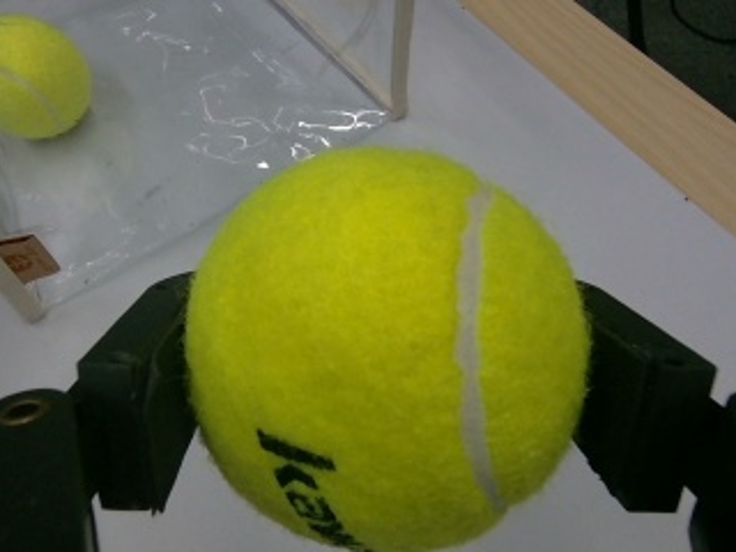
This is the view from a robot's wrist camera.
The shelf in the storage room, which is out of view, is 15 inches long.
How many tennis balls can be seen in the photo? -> There are two tennis balls in view.
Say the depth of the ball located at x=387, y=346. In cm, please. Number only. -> 5.8
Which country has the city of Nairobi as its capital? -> Kenya
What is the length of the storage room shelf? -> The storage room shelf is 15 inches long.
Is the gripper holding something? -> Yes, it is.
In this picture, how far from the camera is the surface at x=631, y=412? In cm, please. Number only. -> 7.5
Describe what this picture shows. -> A black gripper holds a yellow tennis ball above a white surface, with another ball in a clear container behind it.
